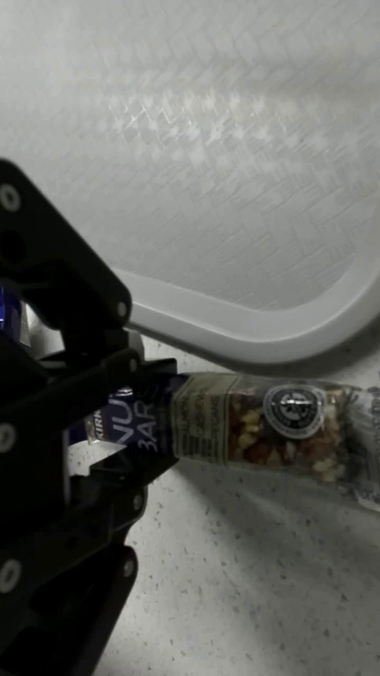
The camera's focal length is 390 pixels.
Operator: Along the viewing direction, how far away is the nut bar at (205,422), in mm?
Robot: about 137 millimetres
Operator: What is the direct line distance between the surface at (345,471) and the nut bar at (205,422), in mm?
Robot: about 48 millimetres
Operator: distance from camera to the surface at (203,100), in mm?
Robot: about 172 millimetres
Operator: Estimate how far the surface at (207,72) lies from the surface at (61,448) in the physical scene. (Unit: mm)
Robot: about 168 millimetres
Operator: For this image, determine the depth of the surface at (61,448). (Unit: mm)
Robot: about 93 millimetres
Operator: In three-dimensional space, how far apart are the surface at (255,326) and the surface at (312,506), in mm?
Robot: about 76 millimetres
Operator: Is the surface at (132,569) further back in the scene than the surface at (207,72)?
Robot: no
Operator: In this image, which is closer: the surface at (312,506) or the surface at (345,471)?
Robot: the surface at (345,471)
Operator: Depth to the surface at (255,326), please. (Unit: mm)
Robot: about 157 millimetres
